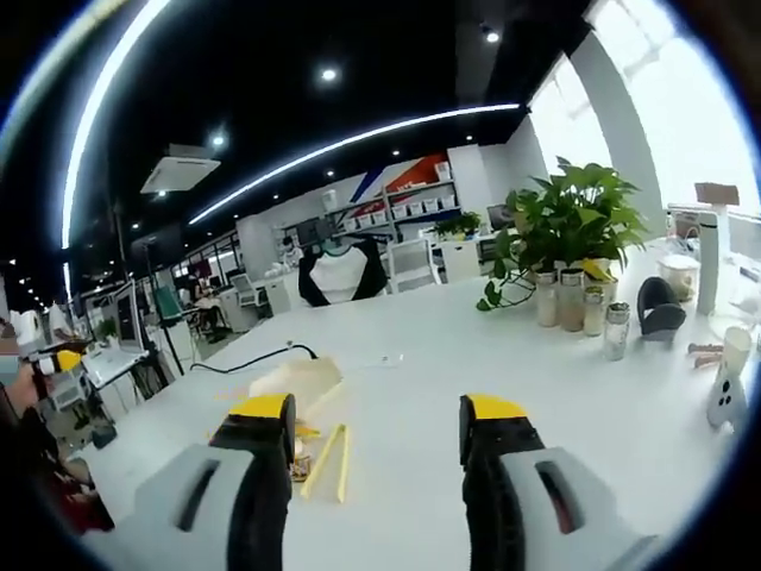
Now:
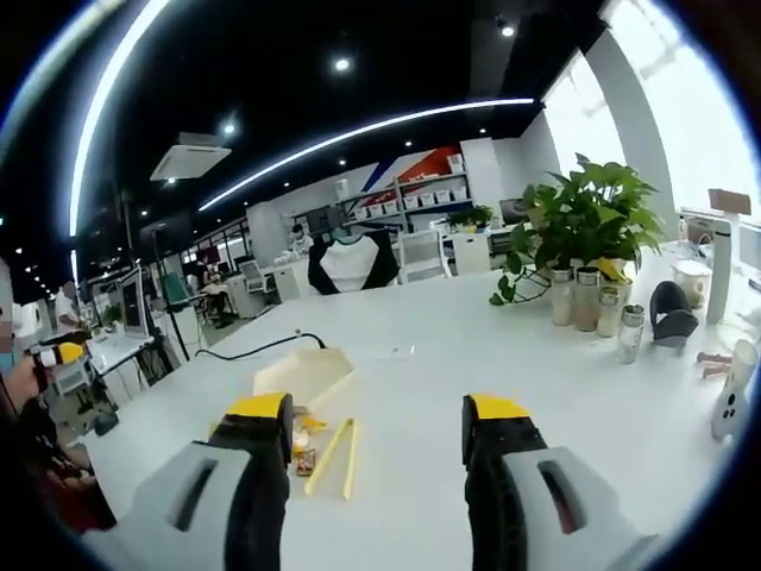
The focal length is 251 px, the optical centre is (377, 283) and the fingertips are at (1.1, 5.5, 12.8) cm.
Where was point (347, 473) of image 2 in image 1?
[340, 477]
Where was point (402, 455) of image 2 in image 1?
[393, 458]
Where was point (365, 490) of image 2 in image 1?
[357, 495]
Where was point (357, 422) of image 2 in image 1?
[348, 429]
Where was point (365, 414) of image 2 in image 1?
[356, 420]
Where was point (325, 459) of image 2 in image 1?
[318, 465]
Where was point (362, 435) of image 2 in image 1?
[353, 441]
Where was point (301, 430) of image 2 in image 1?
[296, 437]
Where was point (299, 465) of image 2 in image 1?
[294, 472]
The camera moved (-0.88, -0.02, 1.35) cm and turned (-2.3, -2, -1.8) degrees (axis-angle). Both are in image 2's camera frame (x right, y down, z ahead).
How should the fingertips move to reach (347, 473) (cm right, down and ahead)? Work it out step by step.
Same point in image 1: (340, 477)
Lens distortion: too large to triangulate
Depth ≈ 23.4 cm
Right of the camera ≈ -3.5 cm
Down from the camera ≈ 22.6 cm
From the fingertips = (right, down, depth) - fingertips = (-3.5, 22.6, 23.4) - (1.1, 5.5, 12.8) = (-4.6, 17.1, 10.6) cm
Between the fingers? no
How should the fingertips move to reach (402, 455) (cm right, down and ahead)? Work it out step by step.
Same point in image 1: (393, 458)
Lens distortion: too large to triangulate
Depth ≈ 25.3 cm
Right of the camera ≈ 3.1 cm
Down from the camera ≈ 20.9 cm
From the fingertips = (right, down, depth) - fingertips = (3.1, 20.9, 25.3) - (1.1, 5.5, 12.8) = (2.0, 15.4, 12.5) cm
Between the fingers? no
